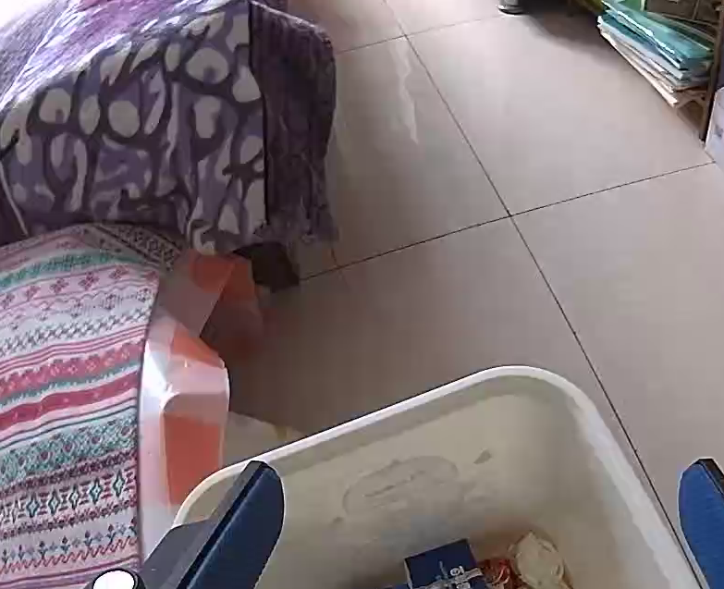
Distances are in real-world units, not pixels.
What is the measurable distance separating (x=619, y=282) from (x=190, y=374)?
1.580ft

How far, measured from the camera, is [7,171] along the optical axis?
1.596 feet

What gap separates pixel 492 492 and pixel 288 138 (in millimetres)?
351

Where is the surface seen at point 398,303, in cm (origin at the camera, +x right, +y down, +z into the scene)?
(4.2, 1.1, 66.0)

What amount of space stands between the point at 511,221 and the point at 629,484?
51.6 cm

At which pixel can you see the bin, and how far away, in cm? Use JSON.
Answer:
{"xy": [430, 457], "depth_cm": 30.9}

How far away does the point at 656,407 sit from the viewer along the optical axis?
503mm

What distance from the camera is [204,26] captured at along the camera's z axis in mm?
473

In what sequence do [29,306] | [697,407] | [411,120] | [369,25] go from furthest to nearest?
[369,25] > [411,120] > [697,407] > [29,306]

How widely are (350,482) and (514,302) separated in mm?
378

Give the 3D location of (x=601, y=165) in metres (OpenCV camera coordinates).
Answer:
(0.327, -0.184, 0.732)

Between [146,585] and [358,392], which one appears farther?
[358,392]

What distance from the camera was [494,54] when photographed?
3.208 feet

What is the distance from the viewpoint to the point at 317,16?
4.185ft

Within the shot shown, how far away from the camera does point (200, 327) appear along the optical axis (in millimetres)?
538

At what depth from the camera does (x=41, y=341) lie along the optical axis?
0.380 meters

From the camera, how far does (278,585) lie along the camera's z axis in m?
0.338

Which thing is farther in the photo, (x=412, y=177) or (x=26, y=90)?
(x=412, y=177)
